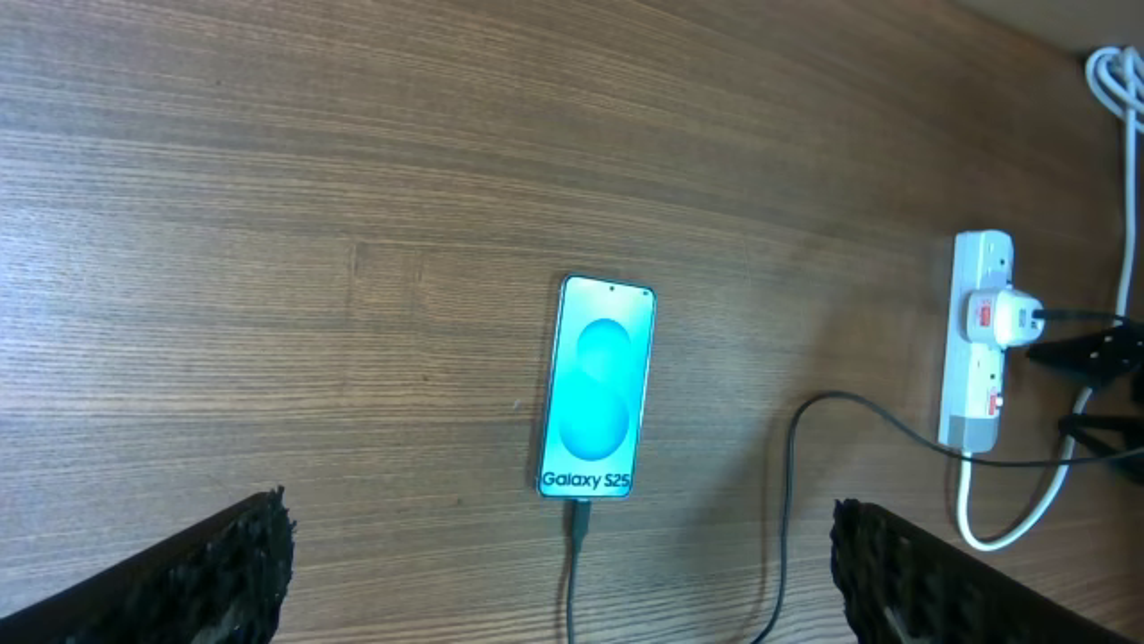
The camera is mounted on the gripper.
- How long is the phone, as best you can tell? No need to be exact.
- I make the phone about 15 cm.
